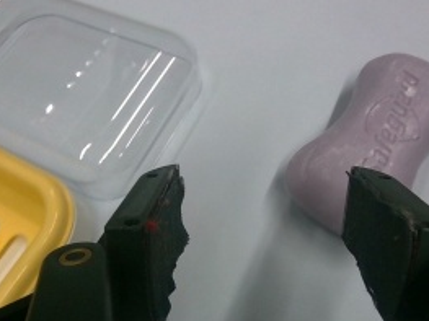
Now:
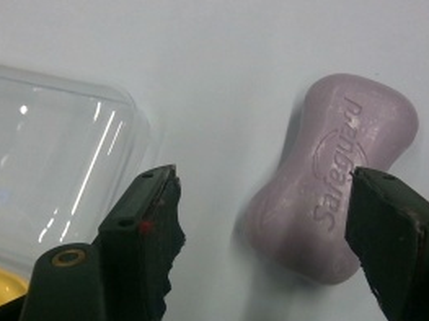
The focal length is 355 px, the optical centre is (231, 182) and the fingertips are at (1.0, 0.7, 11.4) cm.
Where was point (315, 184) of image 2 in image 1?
[366, 138]
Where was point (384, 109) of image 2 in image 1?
out of view
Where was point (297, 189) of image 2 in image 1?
[348, 141]
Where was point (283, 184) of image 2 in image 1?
[333, 136]
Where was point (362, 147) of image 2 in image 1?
[416, 114]
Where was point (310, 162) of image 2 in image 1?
[363, 119]
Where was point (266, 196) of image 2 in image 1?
[315, 145]
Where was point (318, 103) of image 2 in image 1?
[376, 72]
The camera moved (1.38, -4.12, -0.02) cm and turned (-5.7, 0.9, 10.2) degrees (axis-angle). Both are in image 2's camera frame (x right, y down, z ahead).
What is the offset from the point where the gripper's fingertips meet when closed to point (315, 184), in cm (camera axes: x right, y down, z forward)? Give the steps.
Match in image 1: (366, 138)
Lens distortion: small
Without the rotation = (366, 138) rotated by (5.7, -0.9, -10.2) degrees = (349, 79)
Disparity in y = 79 - 184 = -105 px
Pixels from centre = 79 - 182 = -103 px
Depth = (focal length * move down - pixels from centre * move ahead) / disparity = (355 * (-4.12) - (-103) * (-0.02)) / (-105) = (-1462.6 - 2.06) / (-105) = -1464.66 / (-105) = 13.9 cm
Right of the camera = (x - centre x) * depth / focal length = (315 - 231) * 13.9 / 355 = 3.3 cm
Down from the camera = (y - centre y) * depth / focal length = (184 - 182) * 13.9 / 355 = 0.1 cm
From the fingertips = (right, down, depth) - fingertips = (3.3, 0.1, 13.9) - (1.0, 0.7, 11.4) = (2.3, -0.6, 2.5) cm
Is that point where the fingertips would close? no
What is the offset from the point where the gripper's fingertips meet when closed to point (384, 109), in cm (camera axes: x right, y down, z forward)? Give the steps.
Match in image 1: out of view, so can't triangulate
Depth by eye: about 14.8 cm
Right of the camera = (x - centre x) * depth / focal length = (384 - 231) * 14.8 / 355 = 6.4 cm
Down from the camera = (y - centre y) * depth / focal length = (109 - 182) * 14.8 / 355 = -3.0 cm
From the fingertips = (right, down, depth) - fingertips = (6.4, -3.0, 14.8) - (1.0, 0.7, 11.4) = (5.4, -3.7, 3.4) cm
Is that point where the fingertips would close? no
